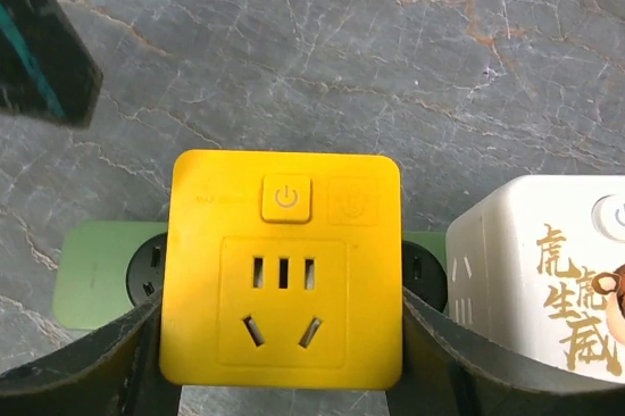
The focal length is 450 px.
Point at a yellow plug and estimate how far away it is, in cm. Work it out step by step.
Position in the image: (283, 281)
Opposite edges: (166, 266), (400, 273)
Apparent size = √((400 - 166)² + (273 - 266)²) = 234 px
True size ≈ 5.7 cm
Depth = focal length × true size / apparent size = 450 × 5.7 / 234 = 11.0 cm
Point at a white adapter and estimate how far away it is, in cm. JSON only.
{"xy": [550, 259], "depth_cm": 11.2}
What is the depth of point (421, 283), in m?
0.169
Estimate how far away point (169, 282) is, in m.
0.108
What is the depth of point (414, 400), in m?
0.103
